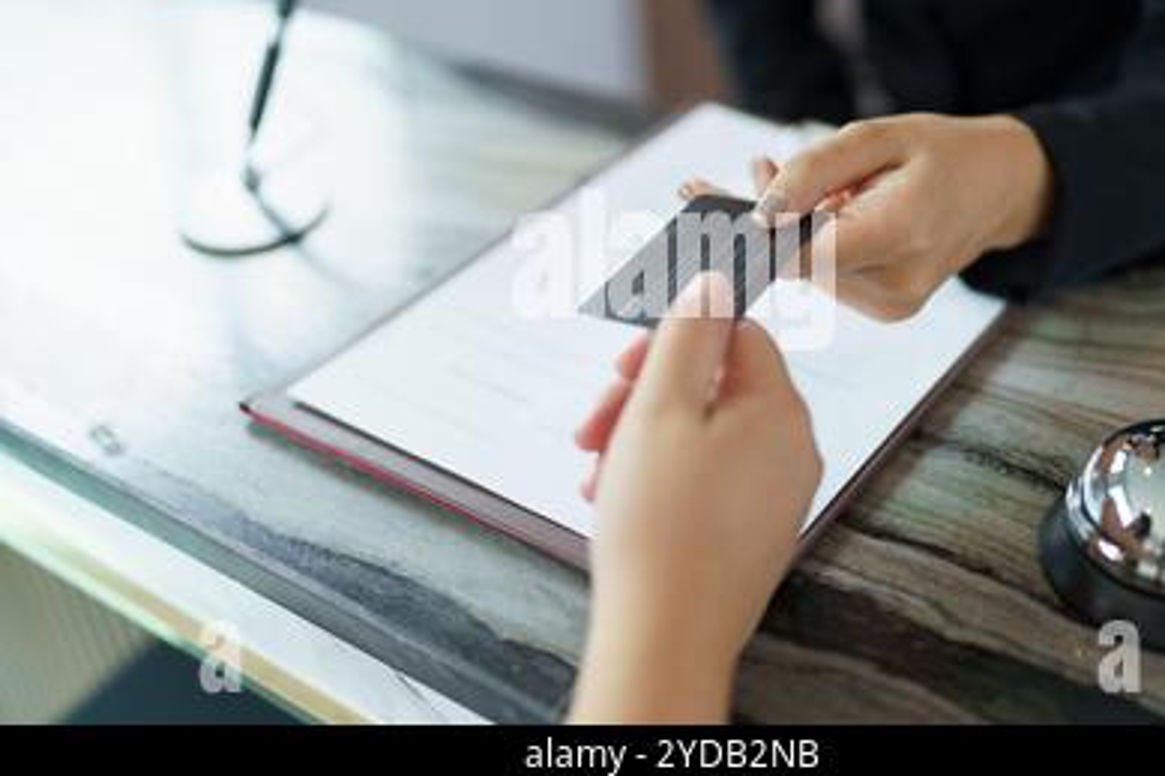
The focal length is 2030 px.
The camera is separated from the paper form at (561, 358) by 78.5 cm.
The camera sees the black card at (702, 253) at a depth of 71.6 cm.
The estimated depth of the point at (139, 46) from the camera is 109.2 cm.
